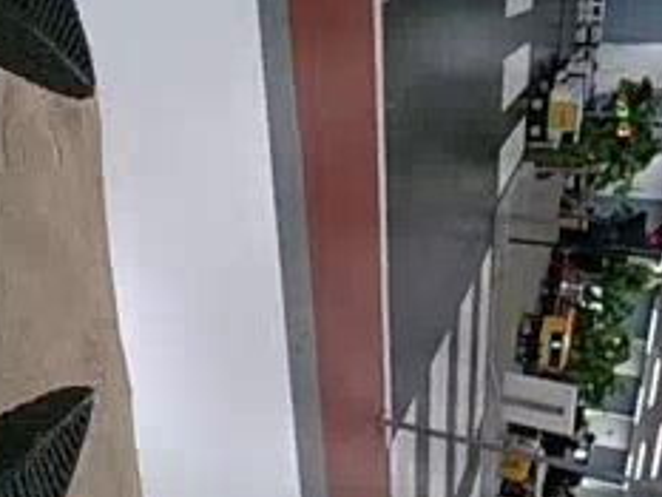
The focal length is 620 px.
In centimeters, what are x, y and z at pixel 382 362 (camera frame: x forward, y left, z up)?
(359.6, -29.8, -66.2)

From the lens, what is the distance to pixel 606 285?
43.409ft

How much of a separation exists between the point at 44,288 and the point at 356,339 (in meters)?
2.86

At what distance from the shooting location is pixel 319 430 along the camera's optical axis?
2.81 metres

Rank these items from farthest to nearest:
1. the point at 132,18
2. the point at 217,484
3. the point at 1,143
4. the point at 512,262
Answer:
1. the point at 512,262
2. the point at 217,484
3. the point at 132,18
4. the point at 1,143

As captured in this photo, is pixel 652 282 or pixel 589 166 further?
pixel 652 282

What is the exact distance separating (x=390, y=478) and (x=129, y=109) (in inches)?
158.51

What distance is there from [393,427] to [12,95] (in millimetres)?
3638

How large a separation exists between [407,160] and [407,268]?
696mm

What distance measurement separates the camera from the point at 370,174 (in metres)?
3.08

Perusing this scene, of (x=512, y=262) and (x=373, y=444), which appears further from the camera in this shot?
(x=512, y=262)

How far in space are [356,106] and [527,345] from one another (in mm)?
7439

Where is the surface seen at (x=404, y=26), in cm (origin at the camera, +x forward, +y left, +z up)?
(332.1, -40.1, 120.4)

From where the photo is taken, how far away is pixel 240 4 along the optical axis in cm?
46.7

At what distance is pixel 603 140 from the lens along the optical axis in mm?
8682

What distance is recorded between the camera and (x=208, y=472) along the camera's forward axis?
50.4 cm

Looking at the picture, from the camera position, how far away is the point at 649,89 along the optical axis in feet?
31.55

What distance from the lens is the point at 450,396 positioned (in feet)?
18.18

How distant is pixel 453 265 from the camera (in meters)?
5.13

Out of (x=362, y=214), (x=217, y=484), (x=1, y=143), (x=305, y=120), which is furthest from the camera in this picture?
(x=362, y=214)

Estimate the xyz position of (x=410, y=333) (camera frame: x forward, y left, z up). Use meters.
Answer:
(4.107, -0.529, -0.567)

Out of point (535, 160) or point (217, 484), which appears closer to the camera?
point (217, 484)

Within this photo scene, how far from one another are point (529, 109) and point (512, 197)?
1.83 m
